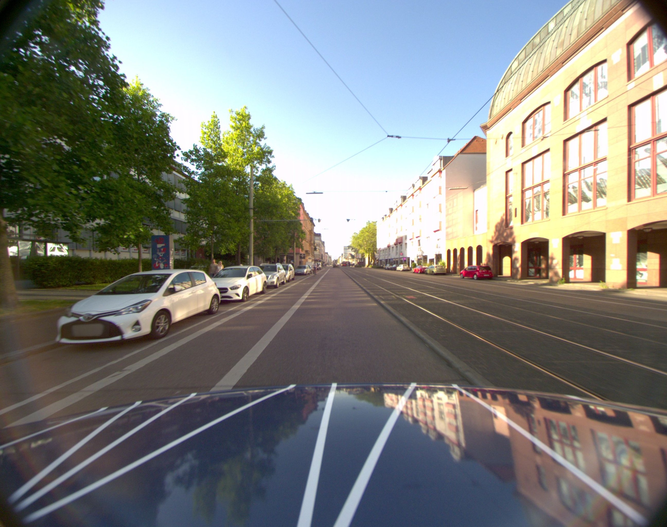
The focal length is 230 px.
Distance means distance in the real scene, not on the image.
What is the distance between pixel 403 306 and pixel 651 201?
46.9ft

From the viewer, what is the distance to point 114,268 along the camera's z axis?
48.6ft

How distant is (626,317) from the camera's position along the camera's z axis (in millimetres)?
9359

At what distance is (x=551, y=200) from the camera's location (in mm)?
17742

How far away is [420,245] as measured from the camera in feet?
149

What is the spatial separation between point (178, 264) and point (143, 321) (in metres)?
17.4

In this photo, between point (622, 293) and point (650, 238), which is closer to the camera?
point (622, 293)

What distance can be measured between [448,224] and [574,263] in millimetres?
17075

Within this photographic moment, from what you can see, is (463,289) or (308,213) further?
(308,213)

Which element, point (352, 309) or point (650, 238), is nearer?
point (352, 309)

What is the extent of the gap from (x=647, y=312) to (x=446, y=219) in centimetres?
2625

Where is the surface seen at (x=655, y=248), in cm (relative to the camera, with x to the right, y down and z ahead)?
(1949, -108, 1426)

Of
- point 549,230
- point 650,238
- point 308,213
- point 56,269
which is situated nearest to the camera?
point 56,269

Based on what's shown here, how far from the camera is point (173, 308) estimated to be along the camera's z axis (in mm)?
5665

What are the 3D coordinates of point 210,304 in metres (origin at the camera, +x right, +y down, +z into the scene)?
(-3.96, 1.23, 7.50)

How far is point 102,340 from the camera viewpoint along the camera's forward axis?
432cm

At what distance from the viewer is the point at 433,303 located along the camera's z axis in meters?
12.1

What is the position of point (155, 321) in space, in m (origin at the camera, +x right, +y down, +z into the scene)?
(-3.90, 1.20, 5.08)

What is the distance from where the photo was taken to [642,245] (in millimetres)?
14799

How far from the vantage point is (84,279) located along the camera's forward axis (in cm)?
1298

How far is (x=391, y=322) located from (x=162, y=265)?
12368 millimetres

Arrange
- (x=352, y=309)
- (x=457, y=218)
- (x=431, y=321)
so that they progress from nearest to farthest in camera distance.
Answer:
(x=431, y=321) → (x=352, y=309) → (x=457, y=218)

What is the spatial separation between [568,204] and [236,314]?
2295 centimetres
